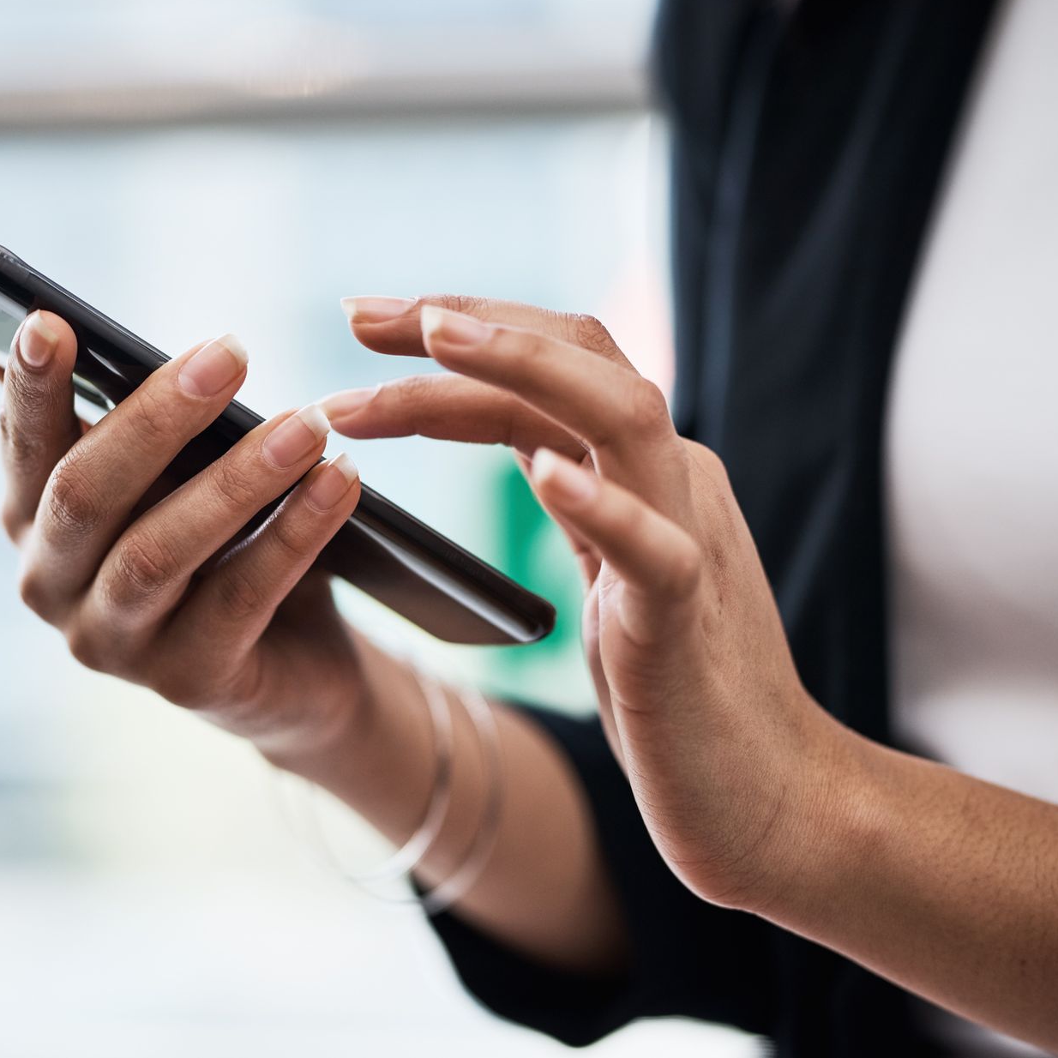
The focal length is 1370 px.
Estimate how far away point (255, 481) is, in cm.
25.0
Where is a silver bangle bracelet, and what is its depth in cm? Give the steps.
Position in the image: (433, 809)
Edges: (377, 898), (489, 704)
Size in the image = √((489 - 377)² + (898 - 704)²) = 224 px
Physical size ≈ 6.2 cm
Depth = focal length × physical size / size in the image = 1370 × 6.2 / 224 = 37.9 cm
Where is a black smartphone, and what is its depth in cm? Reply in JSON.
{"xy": [127, 360], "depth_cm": 25.4}
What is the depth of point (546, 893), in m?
0.399
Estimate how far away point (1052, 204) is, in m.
0.359
